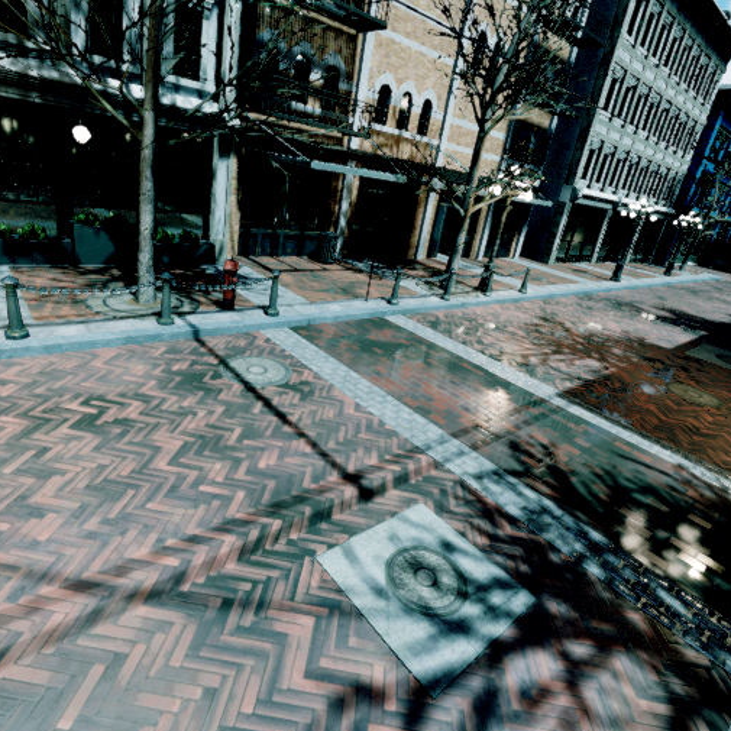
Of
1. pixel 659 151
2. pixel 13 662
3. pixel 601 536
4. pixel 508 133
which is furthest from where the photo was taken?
pixel 659 151

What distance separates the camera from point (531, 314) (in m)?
13.1

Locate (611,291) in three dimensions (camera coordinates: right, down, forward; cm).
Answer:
(1026, -312, 1911)

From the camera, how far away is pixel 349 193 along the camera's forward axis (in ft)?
46.6

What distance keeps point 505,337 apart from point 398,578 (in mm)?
7703

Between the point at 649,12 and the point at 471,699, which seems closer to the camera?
the point at 471,699

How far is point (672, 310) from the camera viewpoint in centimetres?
1750

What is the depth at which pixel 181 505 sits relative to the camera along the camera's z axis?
14.1 feet

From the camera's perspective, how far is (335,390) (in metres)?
6.87

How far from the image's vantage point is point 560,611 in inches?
157

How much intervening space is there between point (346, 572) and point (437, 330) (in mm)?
7055

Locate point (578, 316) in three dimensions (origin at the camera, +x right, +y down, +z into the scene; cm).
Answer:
(645, -153, 1395)

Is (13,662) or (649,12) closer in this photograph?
(13,662)

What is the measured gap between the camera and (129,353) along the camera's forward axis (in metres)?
6.81

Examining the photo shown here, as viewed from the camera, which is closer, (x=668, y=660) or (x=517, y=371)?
(x=668, y=660)

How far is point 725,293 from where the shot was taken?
25046mm

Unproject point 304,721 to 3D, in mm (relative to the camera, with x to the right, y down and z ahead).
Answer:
(-363, 2122, 2926)

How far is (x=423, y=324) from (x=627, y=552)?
6.53m

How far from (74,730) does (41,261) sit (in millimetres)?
9127

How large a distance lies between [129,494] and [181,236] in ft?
26.8

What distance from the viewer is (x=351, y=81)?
41.8ft

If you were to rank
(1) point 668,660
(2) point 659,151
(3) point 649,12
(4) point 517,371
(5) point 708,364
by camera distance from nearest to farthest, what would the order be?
(1) point 668,660, (4) point 517,371, (5) point 708,364, (3) point 649,12, (2) point 659,151

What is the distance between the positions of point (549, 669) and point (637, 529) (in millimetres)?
2321
